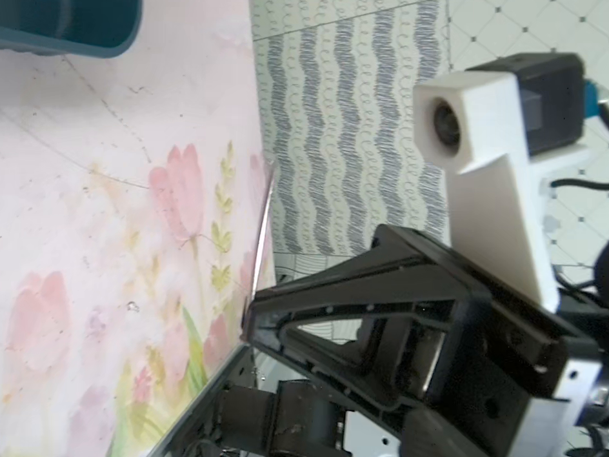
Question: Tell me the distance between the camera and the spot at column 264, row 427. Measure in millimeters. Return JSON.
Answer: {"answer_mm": 487}

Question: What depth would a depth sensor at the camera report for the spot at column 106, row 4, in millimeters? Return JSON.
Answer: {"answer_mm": 284}

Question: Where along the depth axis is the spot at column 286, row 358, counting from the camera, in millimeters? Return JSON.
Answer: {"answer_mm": 186}

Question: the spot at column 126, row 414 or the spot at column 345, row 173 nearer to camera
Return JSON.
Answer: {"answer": "spot at column 126, row 414"}

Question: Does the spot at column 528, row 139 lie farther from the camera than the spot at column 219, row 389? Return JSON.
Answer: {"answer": false}

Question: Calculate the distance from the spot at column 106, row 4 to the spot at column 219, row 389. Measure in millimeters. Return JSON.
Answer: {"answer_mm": 408}

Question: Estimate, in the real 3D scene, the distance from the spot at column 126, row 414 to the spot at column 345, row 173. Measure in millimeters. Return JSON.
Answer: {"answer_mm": 495}

